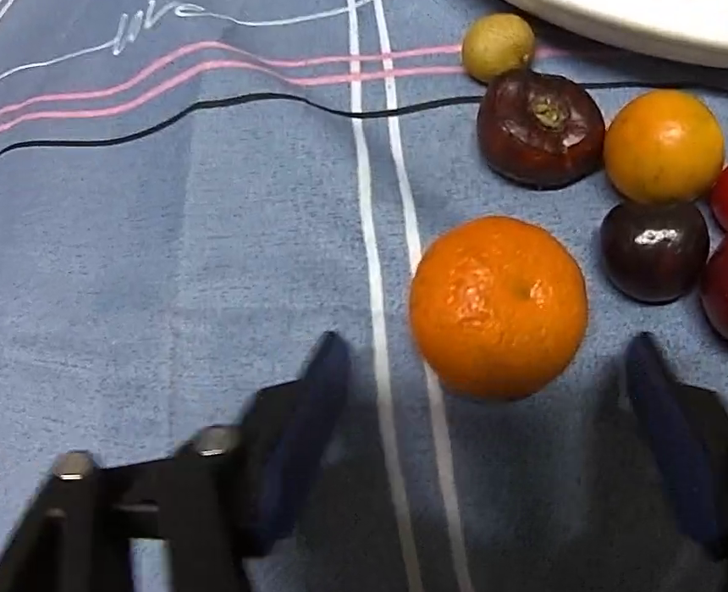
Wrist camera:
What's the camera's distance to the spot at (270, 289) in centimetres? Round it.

Around 16 centimetres.

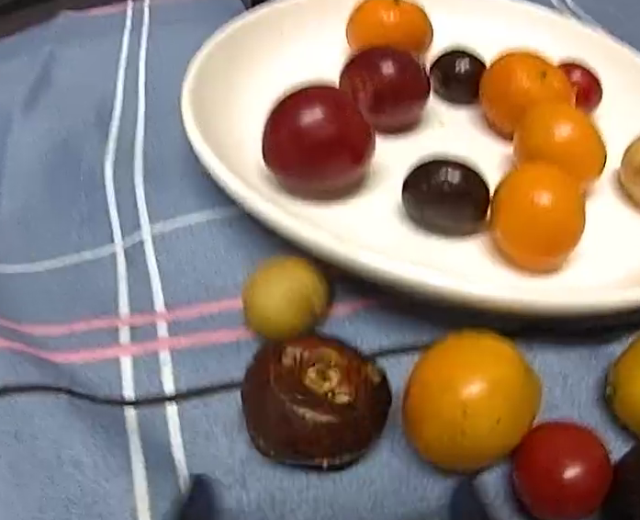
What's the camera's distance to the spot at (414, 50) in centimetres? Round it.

Around 28 centimetres.

